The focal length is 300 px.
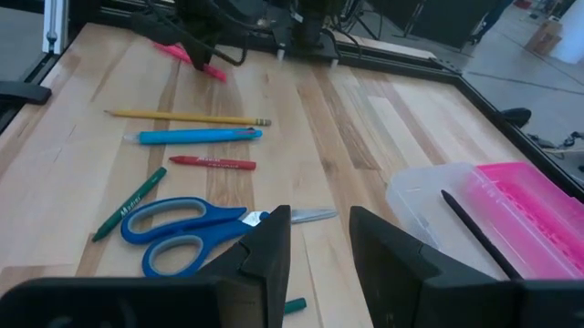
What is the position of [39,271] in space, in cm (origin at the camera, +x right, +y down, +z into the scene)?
(-17.6, 7.3, 20.4)

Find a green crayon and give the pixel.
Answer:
[133, 202]

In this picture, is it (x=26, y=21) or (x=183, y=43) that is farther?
(x=26, y=21)

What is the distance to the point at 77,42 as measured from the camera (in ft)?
1.35

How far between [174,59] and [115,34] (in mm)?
106

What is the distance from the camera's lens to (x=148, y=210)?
24.7cm

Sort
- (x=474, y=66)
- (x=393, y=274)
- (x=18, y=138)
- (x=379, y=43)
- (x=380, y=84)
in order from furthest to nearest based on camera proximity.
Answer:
(x=474, y=66), (x=379, y=43), (x=380, y=84), (x=18, y=138), (x=393, y=274)

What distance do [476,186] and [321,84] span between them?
0.28 m

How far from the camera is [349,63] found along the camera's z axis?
59.0cm

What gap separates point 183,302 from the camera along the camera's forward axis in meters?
0.04

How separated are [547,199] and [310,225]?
1.158ft

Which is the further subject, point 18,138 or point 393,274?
point 18,138

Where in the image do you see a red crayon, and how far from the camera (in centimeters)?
[212,162], 31.1 centimeters

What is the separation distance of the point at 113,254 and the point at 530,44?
5812 millimetres

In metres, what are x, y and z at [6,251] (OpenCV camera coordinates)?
(-0.202, 0.060, 0.208)

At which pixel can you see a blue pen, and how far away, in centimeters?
(193,136), 32.3 centimeters

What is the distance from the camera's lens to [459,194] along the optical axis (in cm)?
36.9

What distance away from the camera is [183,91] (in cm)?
39.3

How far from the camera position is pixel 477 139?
51.4 cm

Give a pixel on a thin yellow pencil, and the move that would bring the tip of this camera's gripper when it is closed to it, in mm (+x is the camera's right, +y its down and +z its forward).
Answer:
[187, 117], offset (-136, -77, 243)

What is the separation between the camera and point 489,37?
14.708 ft
